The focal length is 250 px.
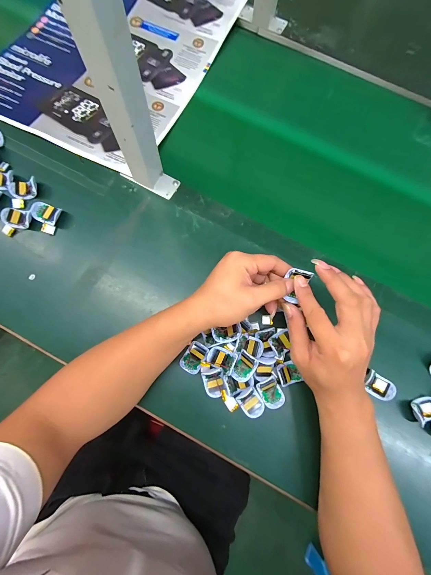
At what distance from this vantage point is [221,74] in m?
0.492

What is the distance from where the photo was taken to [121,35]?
220 mm

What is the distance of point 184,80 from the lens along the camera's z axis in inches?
19.24

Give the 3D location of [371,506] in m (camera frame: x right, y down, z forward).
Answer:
(0.176, 0.246, 0.283)

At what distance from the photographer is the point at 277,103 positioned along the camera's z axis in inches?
21.82

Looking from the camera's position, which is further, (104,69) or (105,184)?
(105,184)

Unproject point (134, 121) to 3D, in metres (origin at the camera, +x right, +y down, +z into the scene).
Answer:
(-0.096, -0.196, 0.292)

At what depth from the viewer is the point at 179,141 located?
490 millimetres

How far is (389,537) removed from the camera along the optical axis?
0.892ft

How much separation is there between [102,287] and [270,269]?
10.01 inches

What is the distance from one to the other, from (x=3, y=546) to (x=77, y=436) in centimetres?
9.4

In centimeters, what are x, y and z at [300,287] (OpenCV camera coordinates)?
(9.7, 0.0, 28.5)

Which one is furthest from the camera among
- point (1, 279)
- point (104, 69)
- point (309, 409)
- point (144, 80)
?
point (144, 80)

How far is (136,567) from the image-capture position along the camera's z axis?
0.811 ft

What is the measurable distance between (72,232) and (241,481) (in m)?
0.541

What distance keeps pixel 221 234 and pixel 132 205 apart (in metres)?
0.154

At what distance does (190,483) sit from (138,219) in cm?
46.0

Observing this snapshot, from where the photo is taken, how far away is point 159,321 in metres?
0.296

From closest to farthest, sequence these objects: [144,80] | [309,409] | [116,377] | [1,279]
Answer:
[116,377] → [309,409] → [1,279] → [144,80]

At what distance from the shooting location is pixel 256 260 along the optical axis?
287mm

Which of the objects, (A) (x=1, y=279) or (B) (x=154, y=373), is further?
(A) (x=1, y=279)

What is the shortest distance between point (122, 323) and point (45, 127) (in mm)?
377

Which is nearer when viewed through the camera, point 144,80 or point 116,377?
point 116,377
